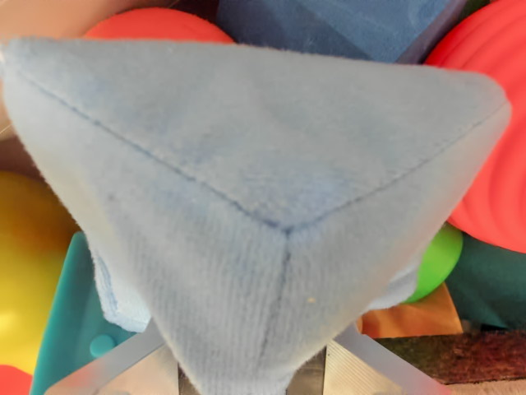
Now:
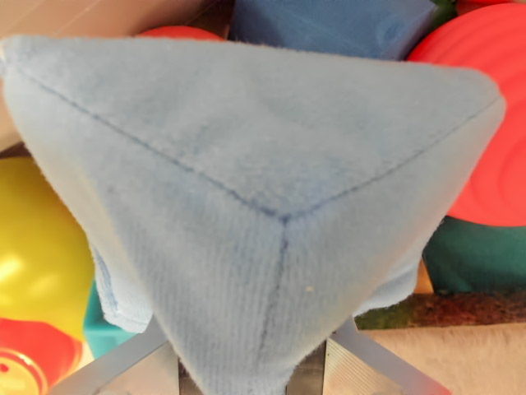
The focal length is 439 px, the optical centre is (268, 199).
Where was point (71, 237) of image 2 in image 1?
[23, 274]
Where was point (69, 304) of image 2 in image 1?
[26, 351]
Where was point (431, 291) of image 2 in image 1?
[459, 331]
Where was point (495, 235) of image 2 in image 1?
out of view
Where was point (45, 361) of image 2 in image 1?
out of view
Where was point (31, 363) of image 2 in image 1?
out of view
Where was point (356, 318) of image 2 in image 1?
hidden
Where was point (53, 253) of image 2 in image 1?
[2, 294]
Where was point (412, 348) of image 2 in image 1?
out of view
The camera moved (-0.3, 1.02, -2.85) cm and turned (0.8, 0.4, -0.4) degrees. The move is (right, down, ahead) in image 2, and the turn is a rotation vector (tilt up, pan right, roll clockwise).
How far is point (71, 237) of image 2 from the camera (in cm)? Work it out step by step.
Match in image 1: (23, 274)
Lens distortion: small
Corrected for the turn = (23, 274) rotated by (-0.8, -0.4, 0.4) degrees = (18, 279)
Parallax in x = 18 - 71 = -53 px
Pixels from centre = 18 - 268 = -250 px
Depth = (focal length * move right - pixels from centre * move ahead) / parallax = (439 * (-0.3) - (-250) * (-2.85)) / (-53) = (-131.7 - 712.5) / (-53) = -844.2 / (-53) = 15.9 cm
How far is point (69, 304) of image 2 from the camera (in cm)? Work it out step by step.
Match in image 1: (26, 351)
Lens distortion: small
Corrected for the turn = (26, 351) rotated by (-0.8, -0.4, 0.4) degrees = (20, 357)
Parallax in y = 357 - 304 = 53 px
Pixels from centre = 357 - 199 = 158 px
Depth = (focal length * move down - pixels from centre * move ahead) / parallax = (439 * 1.02 - 158 * (-2.85)) / 53 = (447.78 - (-450.3)) / 53 = 898.08 / 53 = 16.9 cm
